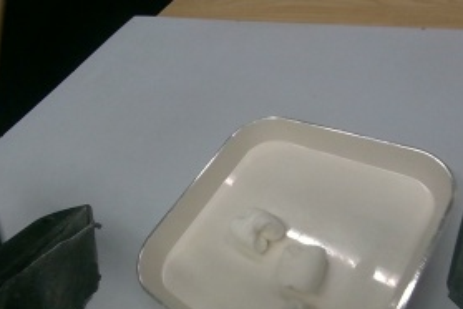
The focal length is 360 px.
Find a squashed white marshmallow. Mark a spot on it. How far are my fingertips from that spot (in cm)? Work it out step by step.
Where the fingertips would meet: at (263, 220), depth: about 11.2 cm
Squashed white marshmallow: at (258, 228), depth: about 22.1 cm
Ahead = object depth - fingertip depth = 22.1 - 11.2 = 10.9 cm
Right of the fingertips: about 0.5 cm
Down from the fingertips: about 1.1 cm
Straight-line distance = sqrt(ahead^2 + right^2 + down^2) = sqrt(10.9^2 + 0.5^2 + 1.1^2) = 11.0 cm
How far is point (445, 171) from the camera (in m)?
0.192
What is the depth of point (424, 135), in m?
0.233
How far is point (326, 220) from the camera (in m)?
0.220
